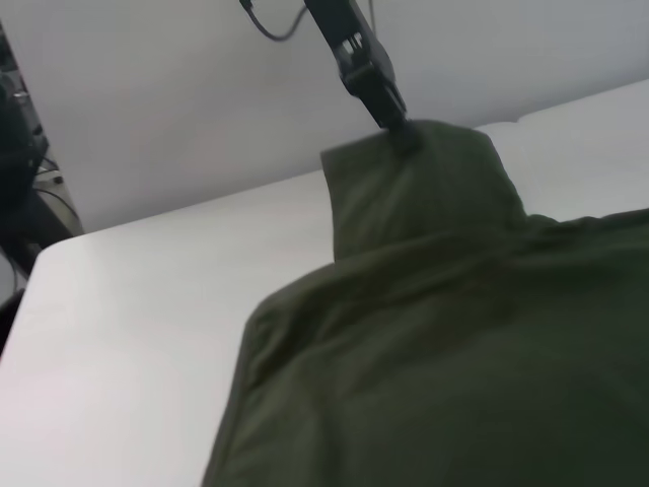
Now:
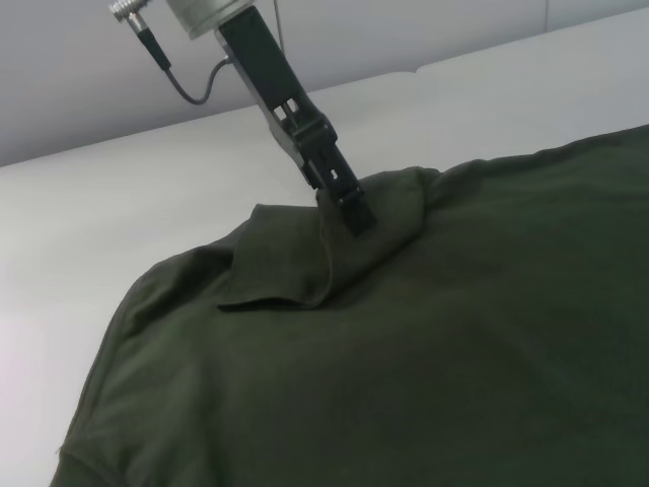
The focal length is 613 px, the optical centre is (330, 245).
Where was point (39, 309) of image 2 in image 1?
[169, 359]
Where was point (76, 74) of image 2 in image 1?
[196, 135]
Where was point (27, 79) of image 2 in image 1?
[153, 141]
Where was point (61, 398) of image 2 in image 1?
[193, 447]
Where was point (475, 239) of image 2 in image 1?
[591, 299]
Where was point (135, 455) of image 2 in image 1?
out of view
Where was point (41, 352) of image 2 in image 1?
[173, 401]
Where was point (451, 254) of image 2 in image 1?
[567, 314]
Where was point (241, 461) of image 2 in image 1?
out of view
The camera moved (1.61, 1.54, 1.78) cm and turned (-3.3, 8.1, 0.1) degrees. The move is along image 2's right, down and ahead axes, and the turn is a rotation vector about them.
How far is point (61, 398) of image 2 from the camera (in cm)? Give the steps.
Match in image 1: (193, 447)
Lens distortion: small
Corrected for the turn = (193, 447) rotated by (3.3, -8.1, -0.1) degrees = (102, 417)
Shift in x = 102 - 61 = 41 px
Pixels from centre = 102 - 330 = -228 px
Depth = (focal length * move right - pixels from centre * move ahead) / shift = (613 * 1.61 - (-228) * 1.78) / 41 = (986.93 - (-405.84)) / 41 = 1392.77 / 41 = 34.0 cm
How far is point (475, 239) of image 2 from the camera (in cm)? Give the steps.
Match in image 1: (591, 299)
Lens distortion: small
Corrected for the turn = (591, 299) rotated by (3.3, -8.1, -0.1) degrees = (493, 261)
Shift in y = 261 - 239 = 22 px
Pixels from centre = 261 - 245 = 16 px
Depth = (focal length * move down - pixels from centre * move ahead) / shift = (613 * 1.54 - 16 * 1.78) / 22 = (944.02 - 28.48) / 22 = 915.54 / 22 = 41.6 cm
